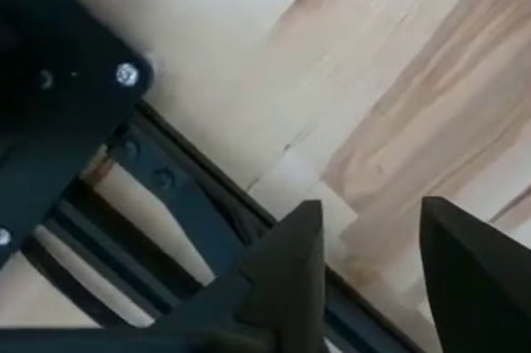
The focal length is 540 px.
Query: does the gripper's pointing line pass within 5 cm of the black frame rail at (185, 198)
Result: No.
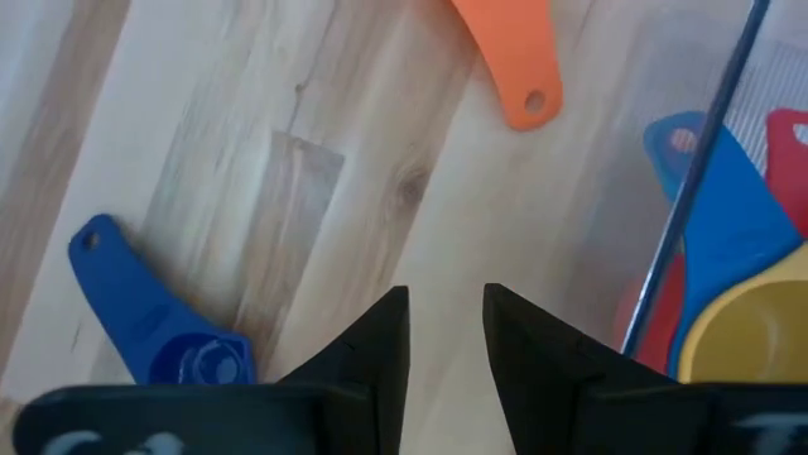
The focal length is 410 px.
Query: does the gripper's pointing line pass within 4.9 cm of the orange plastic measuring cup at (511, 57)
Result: No.
